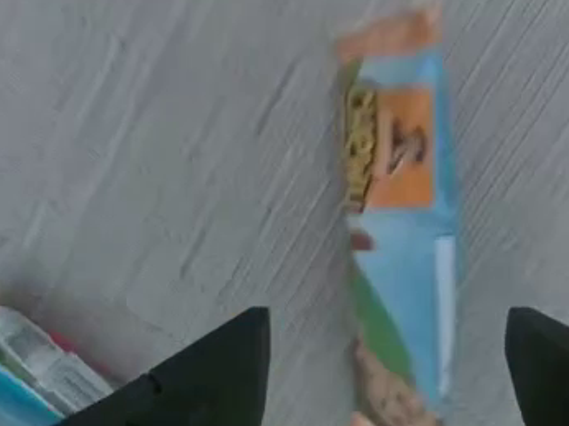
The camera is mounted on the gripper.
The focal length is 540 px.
<question>How far left or right should I steer the arm to line up with the blue bar at column 33, row 369? Answer in centimetres. Number only. Use signs: + is right.</question>
<answer>-11.8</answer>
<question>Along the gripper's pointing direction, how far is the fingertip plane from the multicolour bar at column 397, row 308? Answer in centimetres. Number only.</question>
<answer>5.1</answer>
<question>what's the forward distance to the blue bar at column 33, row 369 from the fingertips along the gripper's pointing direction
Answer in centimetres. Number only.</question>
<answer>6.2</answer>
<question>lateral offset of the multicolour bar at column 397, row 308 from the end effector's fingertips. Answer in centimetres. Number only. Count right as positive.</question>
<answer>+0.7</answer>
